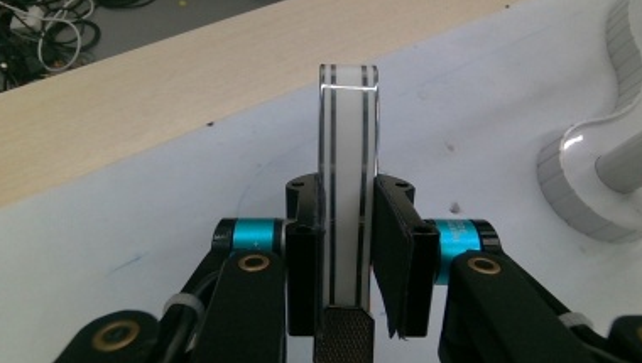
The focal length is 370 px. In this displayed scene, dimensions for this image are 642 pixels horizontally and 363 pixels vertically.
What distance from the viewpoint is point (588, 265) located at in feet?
0.536

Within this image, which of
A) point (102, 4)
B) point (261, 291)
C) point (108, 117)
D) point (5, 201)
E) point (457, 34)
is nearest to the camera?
point (261, 291)

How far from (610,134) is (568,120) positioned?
22mm

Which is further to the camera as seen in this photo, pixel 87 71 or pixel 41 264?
pixel 87 71

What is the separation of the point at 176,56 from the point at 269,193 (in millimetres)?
113

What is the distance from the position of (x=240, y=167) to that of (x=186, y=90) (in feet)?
0.216

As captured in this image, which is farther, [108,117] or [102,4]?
[102,4]

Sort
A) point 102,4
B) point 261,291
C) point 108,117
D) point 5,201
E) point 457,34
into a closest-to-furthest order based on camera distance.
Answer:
point 261,291 < point 5,201 < point 108,117 < point 457,34 < point 102,4

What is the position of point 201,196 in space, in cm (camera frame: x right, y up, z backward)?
(-5.3, -0.7, -16.1)

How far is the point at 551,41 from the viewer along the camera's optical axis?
224 millimetres

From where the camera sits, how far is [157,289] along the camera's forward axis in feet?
0.468

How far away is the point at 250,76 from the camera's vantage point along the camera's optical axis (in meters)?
0.203

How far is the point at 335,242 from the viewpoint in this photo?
90mm

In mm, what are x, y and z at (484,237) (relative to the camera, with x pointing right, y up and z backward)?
(35, -12, -79)

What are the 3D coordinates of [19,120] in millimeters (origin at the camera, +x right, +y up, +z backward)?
(-159, 32, -189)

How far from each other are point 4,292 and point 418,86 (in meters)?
0.208

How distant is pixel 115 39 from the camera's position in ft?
3.263

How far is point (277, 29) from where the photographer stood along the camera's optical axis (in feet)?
0.742

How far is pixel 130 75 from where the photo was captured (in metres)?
0.208

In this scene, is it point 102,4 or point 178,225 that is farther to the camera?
point 102,4

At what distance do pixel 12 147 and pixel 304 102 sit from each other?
150mm

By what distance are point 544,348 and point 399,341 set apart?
10.0cm

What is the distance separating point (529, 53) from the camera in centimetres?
21.8
